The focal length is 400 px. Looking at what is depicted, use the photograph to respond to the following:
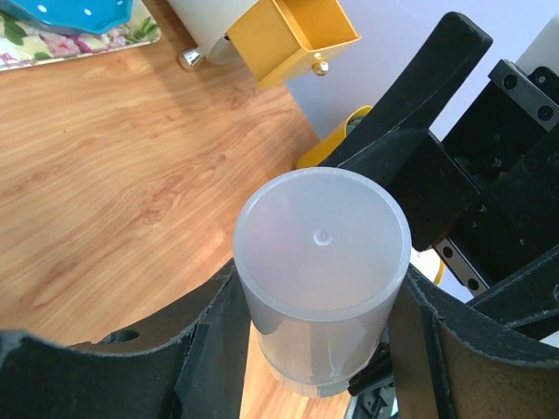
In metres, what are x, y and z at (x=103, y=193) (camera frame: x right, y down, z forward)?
(-0.166, -0.016, 0.398)

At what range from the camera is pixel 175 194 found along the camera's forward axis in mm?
460

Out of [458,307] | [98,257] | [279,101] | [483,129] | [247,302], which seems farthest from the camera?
[279,101]

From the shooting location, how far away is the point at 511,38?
597 mm

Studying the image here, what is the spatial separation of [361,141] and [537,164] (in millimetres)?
69

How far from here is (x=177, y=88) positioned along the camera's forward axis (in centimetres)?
52.7

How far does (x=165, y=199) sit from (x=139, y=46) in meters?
0.201

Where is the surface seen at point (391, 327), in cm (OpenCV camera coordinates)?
(3.6, 3.8, 12.2)

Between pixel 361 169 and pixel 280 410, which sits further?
pixel 280 410

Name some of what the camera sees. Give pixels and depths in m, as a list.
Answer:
- translucent canister (321,241): 0.102 m

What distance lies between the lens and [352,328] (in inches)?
3.82

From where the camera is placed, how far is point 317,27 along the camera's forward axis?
0.604 meters

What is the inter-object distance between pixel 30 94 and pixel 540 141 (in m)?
0.412

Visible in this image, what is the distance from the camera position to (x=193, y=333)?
0.254 feet

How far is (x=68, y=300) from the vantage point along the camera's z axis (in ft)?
1.112

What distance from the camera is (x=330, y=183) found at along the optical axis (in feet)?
0.366

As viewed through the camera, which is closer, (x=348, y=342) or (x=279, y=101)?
(x=348, y=342)
